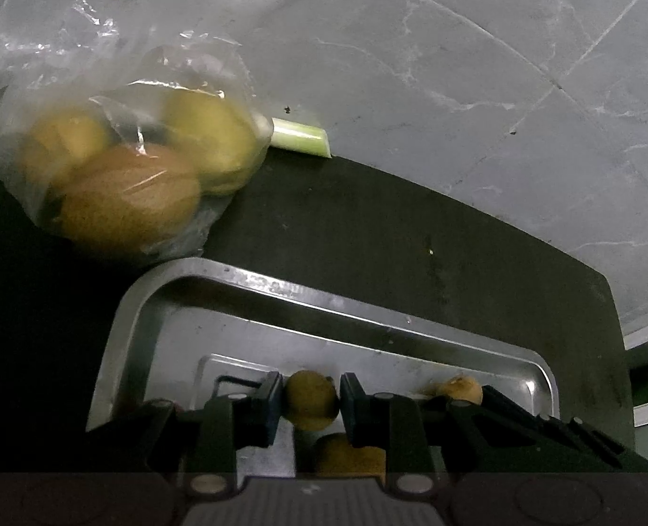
Prompt: Tell me how far into the scene the spot at [591, 149] sits, measured from the camera. (in millimeters) A rough figure will do. Write numbers in words.
Response: two hundred forty-nine millimetres

Prompt: Tell me how far into the scene the spot at [455, 499] sits, measured from the camera. (in millimeters) A rough figure will do. Write numbers in words.
Response: fifty millimetres

Prompt: Tell me how far into the scene the spot at [162, 301] sits, measured from the camera. (in millimeters) A rough figure will do. Write numbers in words.
Response: one hundred sixty millimetres

Prompt: Tell me how far into the scene the spot at [409, 127] sits, measured from the camera. (in millimeters) A rough figure will do. Write numbers in words.
Response: two hundred sixty-two millimetres

Prompt: Tell me how far into the scene the spot at [118, 217] sits, measured from the camera. (in millimeters) A rough figure will do. Write numbers in words.
Response: one hundred forty millimetres

Prompt: Tell me how far into the scene the spot at [595, 313] sits, measured from the camera. (in millimeters) A rough figure will do. Write numbers in words.
Response: three hundred forty-two millimetres

